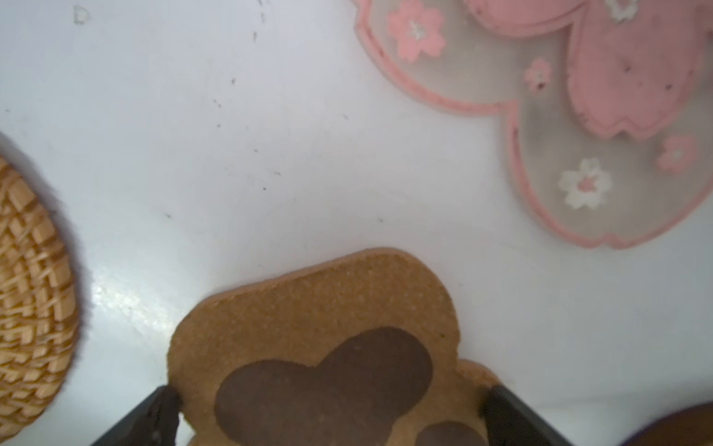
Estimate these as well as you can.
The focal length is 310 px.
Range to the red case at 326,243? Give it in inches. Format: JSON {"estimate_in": null}
Find a brown paw-shaped coaster and give the pixel. Format: JSON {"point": [318, 310]}
What depth does the camera see the spot at pixel 378,233 at? Give it in inches. Format: JSON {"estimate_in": 3.7}
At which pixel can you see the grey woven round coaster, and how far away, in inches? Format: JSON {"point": null, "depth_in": null}
Find out if the spot at pixel 686,300 is farther than 1.9 in from the camera
Format: JSON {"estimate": true}
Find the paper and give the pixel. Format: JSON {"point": null}
